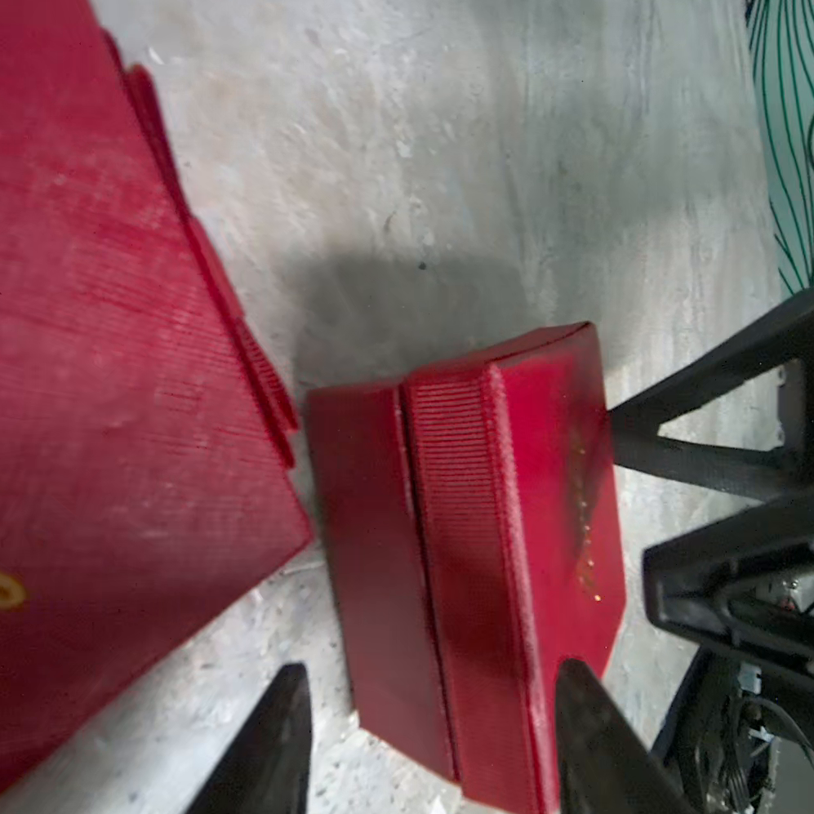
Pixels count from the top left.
on the wrist cam picture how far up or down is the red jewelry box at [460, 461] from where the fingers aim
[1] up 2.4 centimetres
[2] down 2.4 centimetres
1
Forward gap along the gripper's axis between gripper tips and the red jewelry box at [460, 461]?
[1] 1.5 centimetres
[2] 2.5 centimetres
[3] 0.5 centimetres
[4] 0.9 centimetres
2
What side-to-side motion aligns the claw with the red jewelry box at [460, 461]?
right 0.6 centimetres
